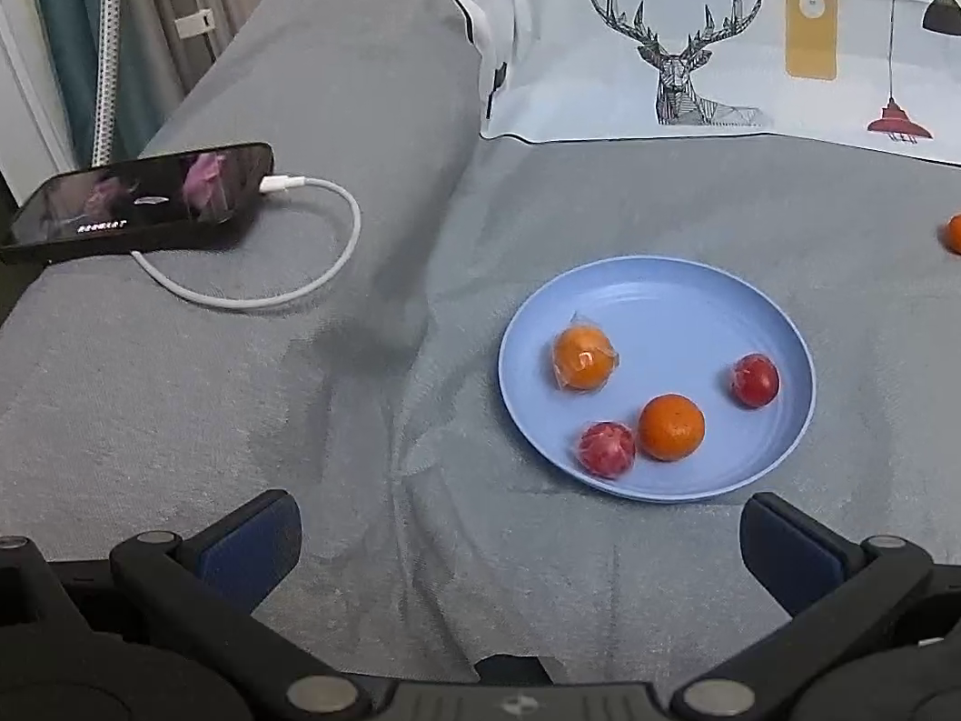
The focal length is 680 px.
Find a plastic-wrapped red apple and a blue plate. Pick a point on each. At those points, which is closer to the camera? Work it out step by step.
Plastic-wrapped red apple: pixel (607, 447), depth ~ 36.9 cm
Blue plate: pixel (678, 324), depth ~ 45.4 cm
Compare the depths: 36.9 < 45.4
Closer to the camera: plastic-wrapped red apple
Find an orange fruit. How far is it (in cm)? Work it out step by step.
Position in the image: (672, 426)
Opposite edges: (671, 394), (671, 461)
Span in the image = 461 - 394 = 67 px
True span ~ 3.9 cm
Depth = focal length * true span / span in the image = 680 * 3.9 / 67 = 39.6 cm
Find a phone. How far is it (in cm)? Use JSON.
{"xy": [198, 196], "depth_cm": 30.1}
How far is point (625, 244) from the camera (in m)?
0.530
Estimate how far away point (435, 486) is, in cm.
37.6
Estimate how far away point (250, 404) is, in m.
0.258
